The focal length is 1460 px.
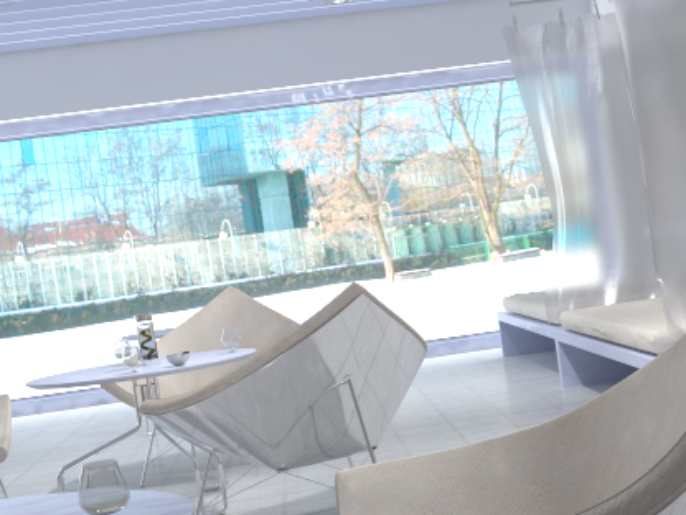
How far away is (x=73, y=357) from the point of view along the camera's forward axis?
11.9m

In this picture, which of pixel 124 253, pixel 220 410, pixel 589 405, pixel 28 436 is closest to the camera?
pixel 589 405

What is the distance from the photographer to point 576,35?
7422 mm

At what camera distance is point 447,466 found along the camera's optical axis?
2622 mm

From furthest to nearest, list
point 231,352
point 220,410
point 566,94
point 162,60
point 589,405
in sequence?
1. point 162,60
2. point 566,94
3. point 231,352
4. point 220,410
5. point 589,405

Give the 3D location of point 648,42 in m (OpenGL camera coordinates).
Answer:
(1.10, 0.77, -5.20)

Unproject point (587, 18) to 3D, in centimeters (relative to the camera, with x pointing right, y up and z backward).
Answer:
(125, 122, -741)

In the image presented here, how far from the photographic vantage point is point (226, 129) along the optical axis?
11943mm

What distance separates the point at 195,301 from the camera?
470 inches

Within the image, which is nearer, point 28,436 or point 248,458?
point 248,458

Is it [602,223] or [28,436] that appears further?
[28,436]

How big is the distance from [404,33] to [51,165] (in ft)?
10.9

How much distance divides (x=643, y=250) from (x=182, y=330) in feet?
8.03

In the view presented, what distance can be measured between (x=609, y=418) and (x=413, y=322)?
9.50 meters

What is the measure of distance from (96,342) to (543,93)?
5620mm

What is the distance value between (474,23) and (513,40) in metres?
2.84

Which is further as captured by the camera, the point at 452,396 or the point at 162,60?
the point at 162,60

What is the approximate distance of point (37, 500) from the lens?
236 cm

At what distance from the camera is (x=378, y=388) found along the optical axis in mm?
4562

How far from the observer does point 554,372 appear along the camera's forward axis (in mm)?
8207

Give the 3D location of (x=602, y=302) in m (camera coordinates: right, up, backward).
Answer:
(1.33, -0.23, -7.42)

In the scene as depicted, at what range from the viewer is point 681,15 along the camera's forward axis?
17.1ft

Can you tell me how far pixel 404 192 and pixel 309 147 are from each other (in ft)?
2.80
